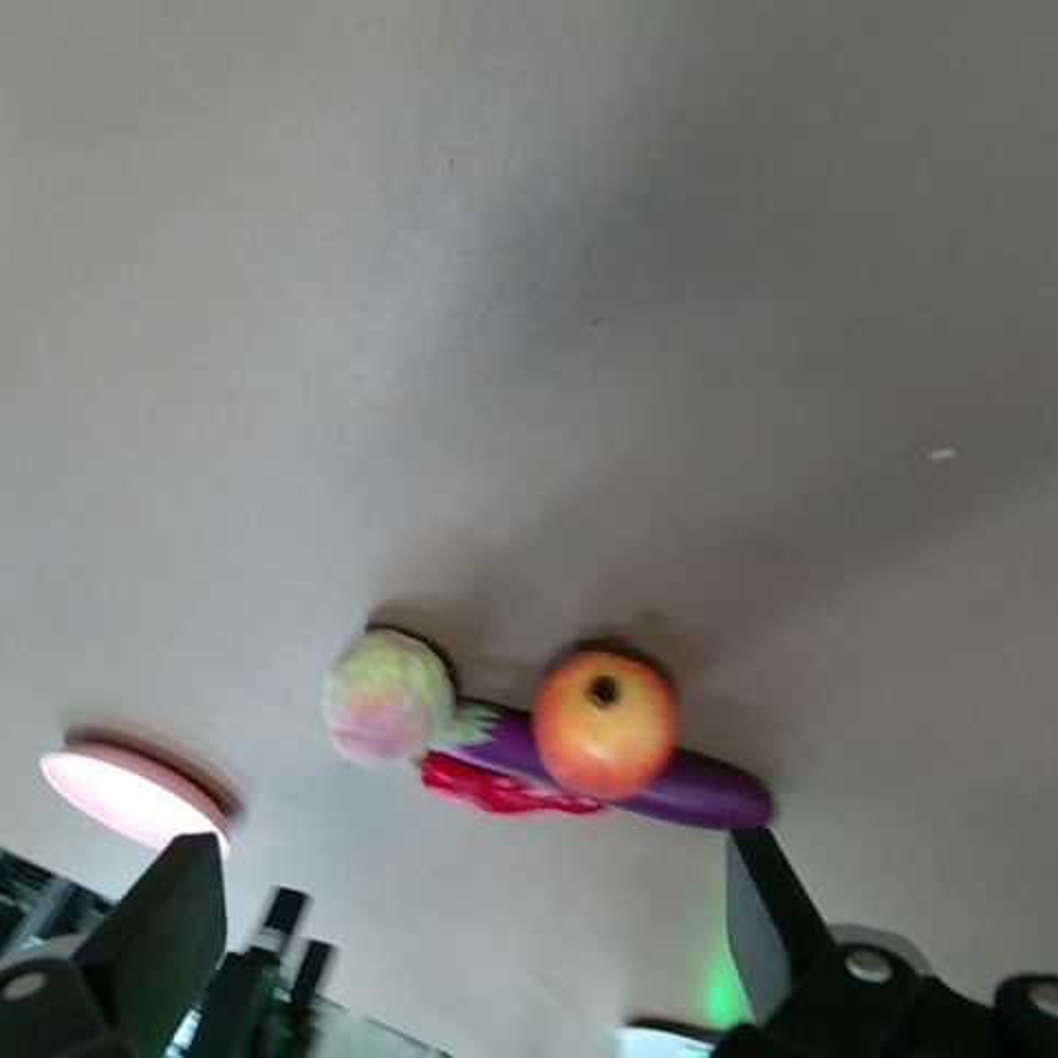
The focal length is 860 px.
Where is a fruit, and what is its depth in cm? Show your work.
Location: (602, 717)
Opposite edges: (537, 704), (674, 745)
Apparent size = sqrt((674 - 537)^2 + (745 - 704)^2) = 143 px
Physical size: about 7.4 cm
Distance = focal length * physical size / apparent size = 860 * 7.4 / 143 = 44.5 cm
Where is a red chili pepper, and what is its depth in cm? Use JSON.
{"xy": [470, 783], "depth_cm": 56.2}
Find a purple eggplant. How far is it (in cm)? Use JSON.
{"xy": [699, 792], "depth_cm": 49.7}
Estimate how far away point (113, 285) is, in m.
0.382
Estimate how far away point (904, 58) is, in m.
0.233
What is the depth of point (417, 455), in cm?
40.3
